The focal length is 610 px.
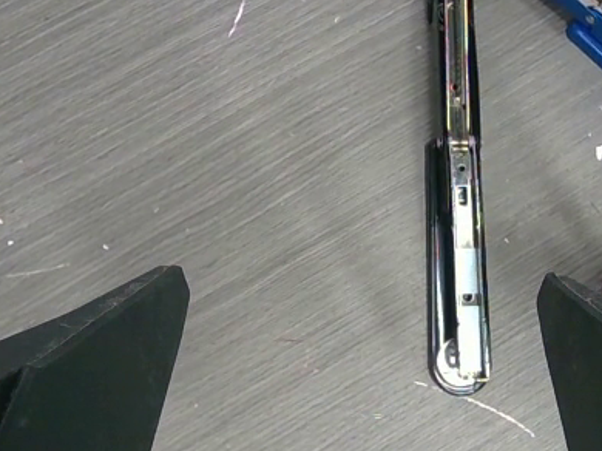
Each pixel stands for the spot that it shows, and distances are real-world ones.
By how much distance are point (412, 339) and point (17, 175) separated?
256 mm

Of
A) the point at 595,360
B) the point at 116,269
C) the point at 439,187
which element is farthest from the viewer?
the point at 116,269

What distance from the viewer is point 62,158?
0.379 metres

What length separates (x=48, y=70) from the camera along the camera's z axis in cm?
38.3

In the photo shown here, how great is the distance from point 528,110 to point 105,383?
1.064ft

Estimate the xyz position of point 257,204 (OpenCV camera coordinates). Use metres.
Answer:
(-0.026, -0.013, 0.370)

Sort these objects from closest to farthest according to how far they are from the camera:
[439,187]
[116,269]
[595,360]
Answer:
[595,360], [439,187], [116,269]

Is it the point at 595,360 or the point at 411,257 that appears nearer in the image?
the point at 595,360

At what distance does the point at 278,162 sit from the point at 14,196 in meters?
0.158

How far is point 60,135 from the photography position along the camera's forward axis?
38.0cm

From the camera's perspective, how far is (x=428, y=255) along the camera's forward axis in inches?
14.14

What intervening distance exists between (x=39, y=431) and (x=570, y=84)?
1.189ft

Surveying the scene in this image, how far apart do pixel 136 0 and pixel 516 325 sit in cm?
30.6

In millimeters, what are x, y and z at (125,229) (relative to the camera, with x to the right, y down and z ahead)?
(-103, 2, 374)

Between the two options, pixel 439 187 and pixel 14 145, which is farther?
pixel 14 145

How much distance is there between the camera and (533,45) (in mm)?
366

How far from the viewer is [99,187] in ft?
1.234

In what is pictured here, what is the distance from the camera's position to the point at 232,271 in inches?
14.50

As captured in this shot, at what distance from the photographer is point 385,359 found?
36.0cm

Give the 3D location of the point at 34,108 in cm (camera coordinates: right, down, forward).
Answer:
(-15.9, -7.1, 38.2)

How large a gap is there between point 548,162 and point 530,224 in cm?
4.1

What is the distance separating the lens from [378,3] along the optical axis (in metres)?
0.373

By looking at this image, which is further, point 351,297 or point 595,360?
point 351,297
